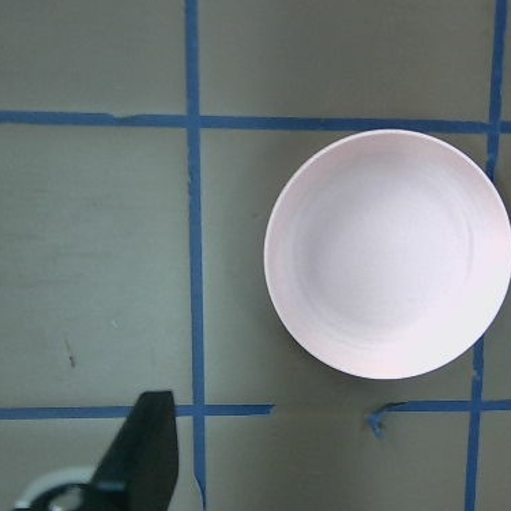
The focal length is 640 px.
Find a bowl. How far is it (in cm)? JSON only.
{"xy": [389, 236], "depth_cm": 51.9}
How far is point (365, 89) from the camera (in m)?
0.501
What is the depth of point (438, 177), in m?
0.508
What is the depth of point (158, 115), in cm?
49.2
